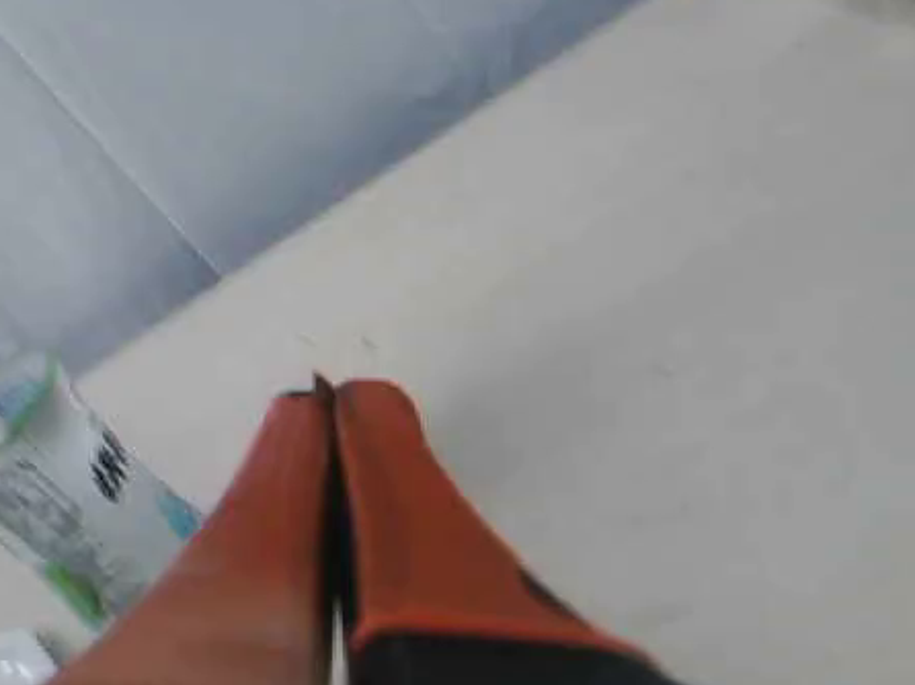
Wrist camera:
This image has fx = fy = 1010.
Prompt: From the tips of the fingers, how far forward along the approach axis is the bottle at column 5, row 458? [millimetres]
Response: 221 mm from the fingertips.

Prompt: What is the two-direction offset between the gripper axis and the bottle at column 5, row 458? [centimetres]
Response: The gripper should go 12.0 cm to the left and 15.1 cm down.

